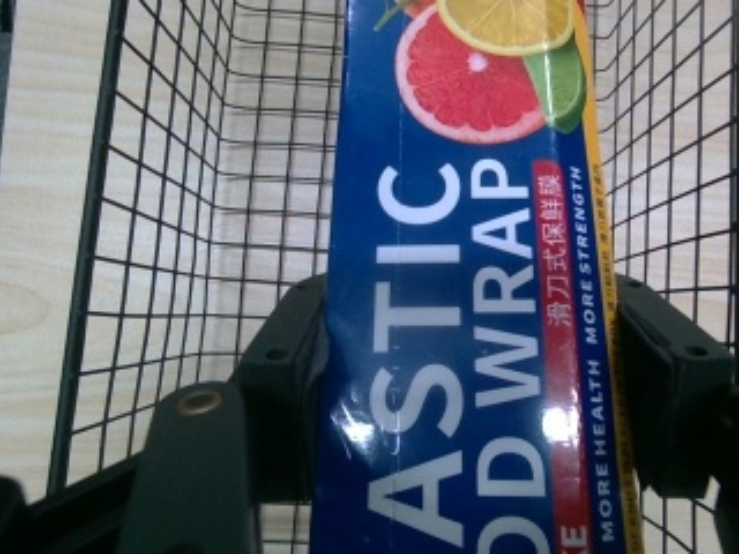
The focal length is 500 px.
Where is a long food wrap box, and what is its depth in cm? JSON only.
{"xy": [474, 462], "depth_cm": 7.5}
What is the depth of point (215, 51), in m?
0.17
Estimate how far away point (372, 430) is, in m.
0.08
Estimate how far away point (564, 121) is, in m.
0.09
